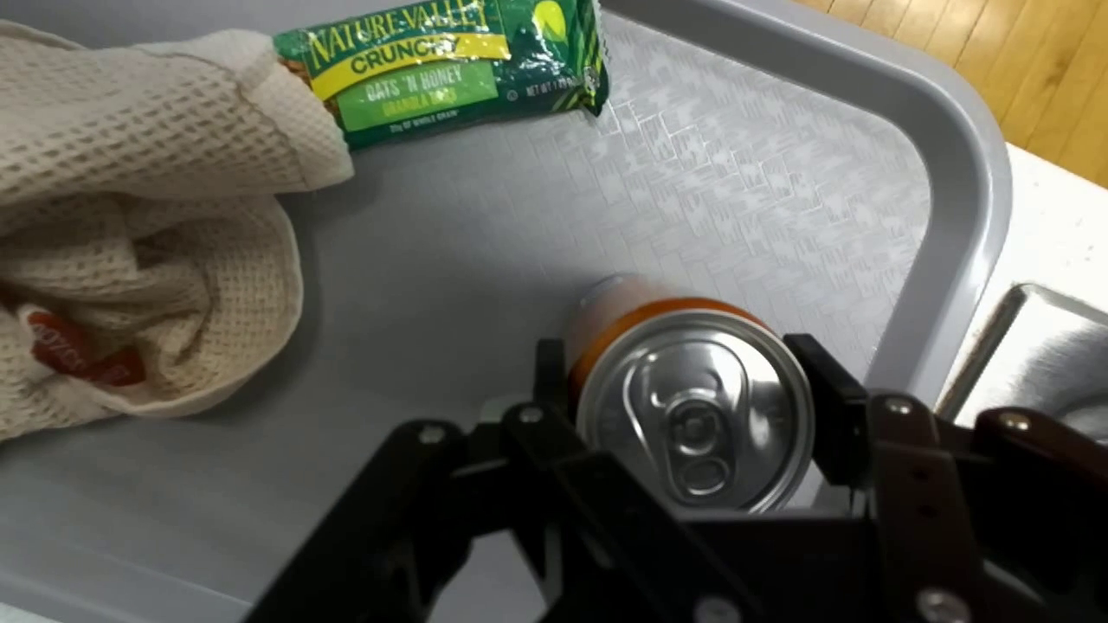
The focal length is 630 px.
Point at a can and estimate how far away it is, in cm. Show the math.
Position in the image: (690, 392)
Edge pixels: (571, 363), (813, 440)
Size in the image = √((813 - 571)² + (440 - 363)²) = 254 px
True size ≈ 6.0 cm
Distance = focal length · true size / size in the image = 630 · 6.0 / 254 = 14.9 cm
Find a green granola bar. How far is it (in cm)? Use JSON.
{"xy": [421, 67], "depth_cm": 20.9}
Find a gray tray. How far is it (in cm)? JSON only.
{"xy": [737, 187], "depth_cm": 23.7}
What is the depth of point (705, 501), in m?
0.151
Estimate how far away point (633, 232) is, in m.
0.239
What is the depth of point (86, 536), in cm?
25.1
